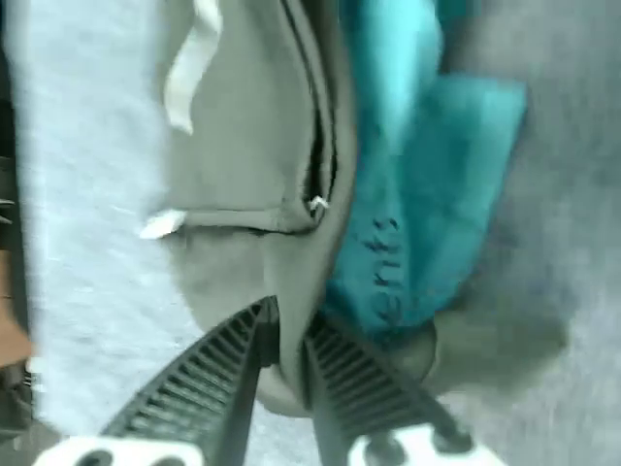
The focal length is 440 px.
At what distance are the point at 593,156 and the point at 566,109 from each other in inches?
0.83

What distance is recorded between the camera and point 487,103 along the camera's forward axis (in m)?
0.162

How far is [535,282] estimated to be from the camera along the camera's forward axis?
0.184 meters

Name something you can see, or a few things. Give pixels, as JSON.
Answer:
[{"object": "grey shirt", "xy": [234, 146]}]

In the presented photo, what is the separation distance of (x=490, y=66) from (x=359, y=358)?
5.41 inches

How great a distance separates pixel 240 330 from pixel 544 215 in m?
0.139

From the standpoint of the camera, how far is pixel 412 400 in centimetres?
7.9

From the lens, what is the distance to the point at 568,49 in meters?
0.167

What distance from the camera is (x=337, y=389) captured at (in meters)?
0.084

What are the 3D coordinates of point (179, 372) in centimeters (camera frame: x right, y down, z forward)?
(-2.4, 2.9, 8.7)

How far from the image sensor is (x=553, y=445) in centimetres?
19.3

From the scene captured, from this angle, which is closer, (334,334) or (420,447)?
(420,447)

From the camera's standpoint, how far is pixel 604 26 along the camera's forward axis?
162 millimetres

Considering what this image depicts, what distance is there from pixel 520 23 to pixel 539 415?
0.530 feet

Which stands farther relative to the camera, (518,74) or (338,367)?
(518,74)

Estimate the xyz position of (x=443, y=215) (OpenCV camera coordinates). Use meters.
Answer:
(0.055, -0.005, 0.171)

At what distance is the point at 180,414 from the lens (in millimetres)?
77

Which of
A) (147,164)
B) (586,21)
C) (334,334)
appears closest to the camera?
(334,334)
